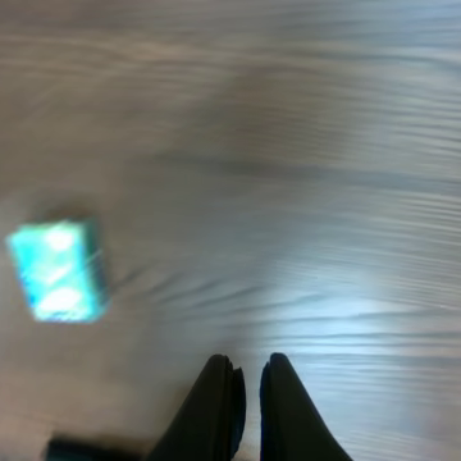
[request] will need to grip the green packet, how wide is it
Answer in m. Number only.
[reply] 0.060
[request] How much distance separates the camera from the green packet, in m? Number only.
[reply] 0.303
